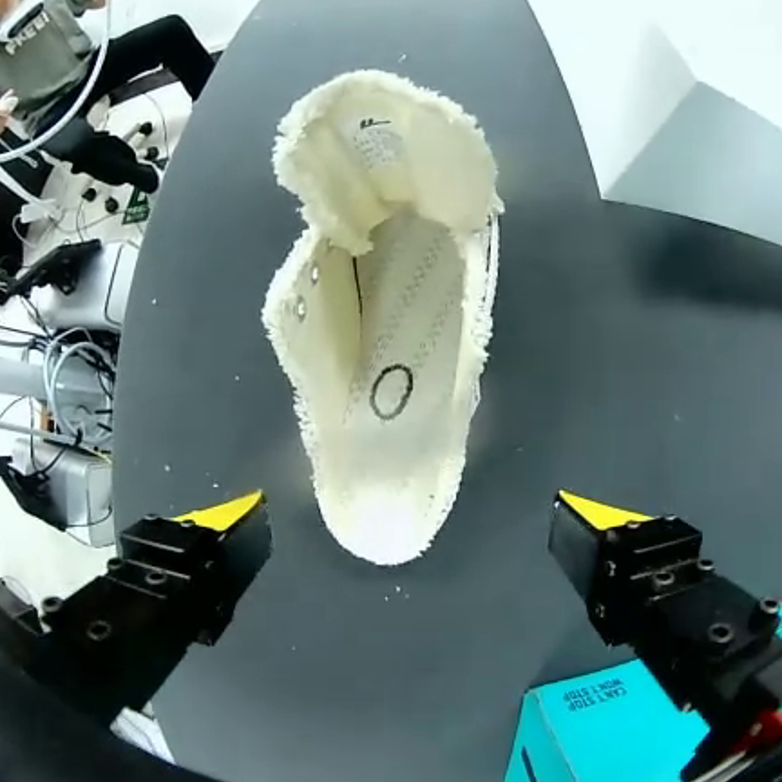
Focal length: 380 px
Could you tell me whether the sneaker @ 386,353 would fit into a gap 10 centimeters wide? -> yep
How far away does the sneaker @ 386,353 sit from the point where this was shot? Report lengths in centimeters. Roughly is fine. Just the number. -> 23
